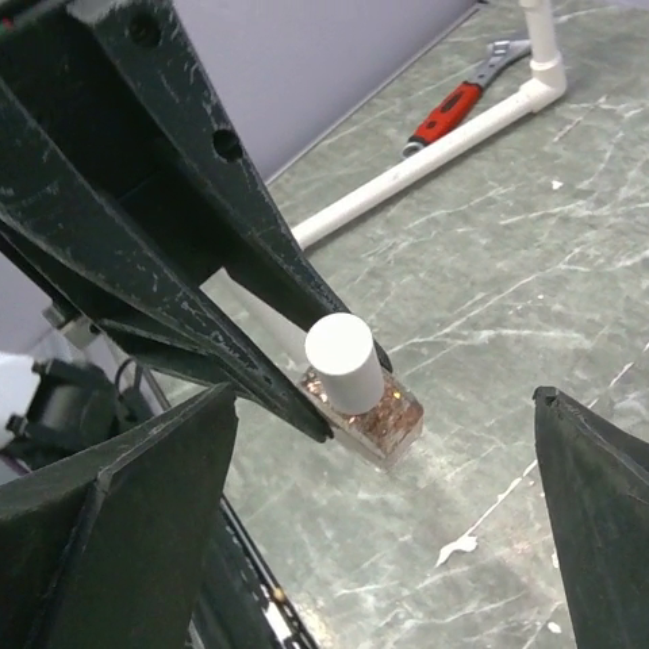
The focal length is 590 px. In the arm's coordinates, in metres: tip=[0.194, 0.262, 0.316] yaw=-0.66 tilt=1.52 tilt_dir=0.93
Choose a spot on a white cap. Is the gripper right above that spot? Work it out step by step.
White cap: at (338, 341)
Spot straight below the gripper: (380, 395)
Gap right in the image ~ -0.002 m
Gap up in the image ~ 0.004 m
Image right, in the arm's axes = (cos(yaw), sin(yaw)) = (cos(-0.66), sin(-0.66)) = (0.790, -0.613)
Image up, in the arm's axes = (-sin(yaw), cos(yaw)) = (0.613, 0.790)
Move = gap right * image right + gap up * image up = -0.002 * (0.790, -0.613) + 0.004 * (0.613, 0.790) = (0.001, 0.004) m
Target = tip + move = (0.194, 0.262) + (0.001, 0.004) = (0.195, 0.266) m
Distance to move = sqrt(0.001**2 + 0.004**2) = 0.004 m
Lined up (within 0.02 m)? 0.004 < 0.02, so yes
